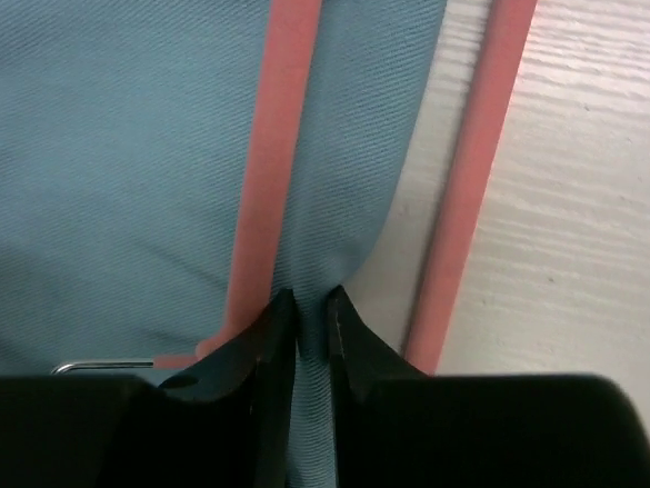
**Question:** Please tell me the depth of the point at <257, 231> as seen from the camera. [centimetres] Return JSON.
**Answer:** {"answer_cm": 14}

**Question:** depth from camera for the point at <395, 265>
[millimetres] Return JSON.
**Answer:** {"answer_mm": 138}

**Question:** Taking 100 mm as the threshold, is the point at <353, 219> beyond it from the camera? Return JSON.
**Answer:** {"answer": true}

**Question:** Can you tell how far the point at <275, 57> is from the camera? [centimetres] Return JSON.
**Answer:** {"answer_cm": 13}

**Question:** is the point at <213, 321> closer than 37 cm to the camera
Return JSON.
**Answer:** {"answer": true}

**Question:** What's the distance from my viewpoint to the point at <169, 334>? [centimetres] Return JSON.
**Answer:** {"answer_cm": 15}

